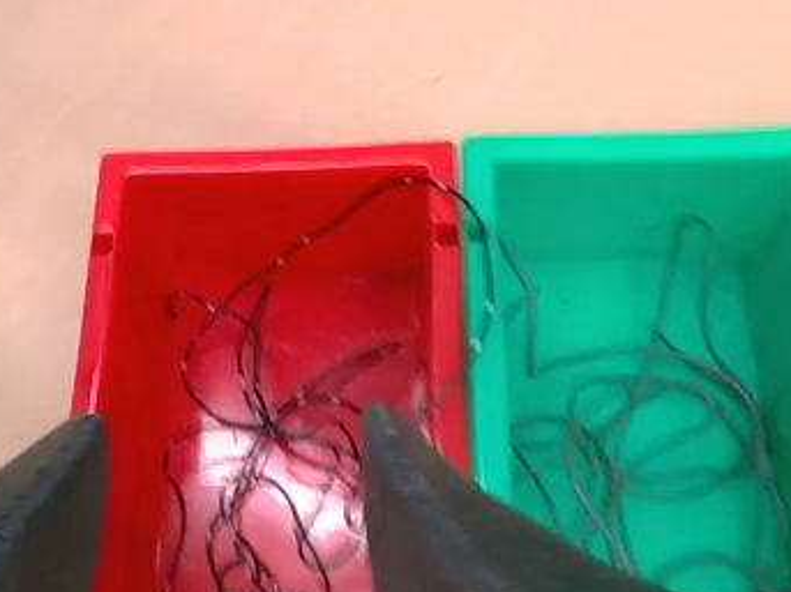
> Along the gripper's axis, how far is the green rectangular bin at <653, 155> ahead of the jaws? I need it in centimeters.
I'd say 13.7 cm.
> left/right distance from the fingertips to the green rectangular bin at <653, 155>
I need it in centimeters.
12.6 cm to the right, roughly.
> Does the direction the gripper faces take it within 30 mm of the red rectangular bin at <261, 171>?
No.
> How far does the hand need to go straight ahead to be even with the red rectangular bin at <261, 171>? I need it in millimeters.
Around 149 mm to go.
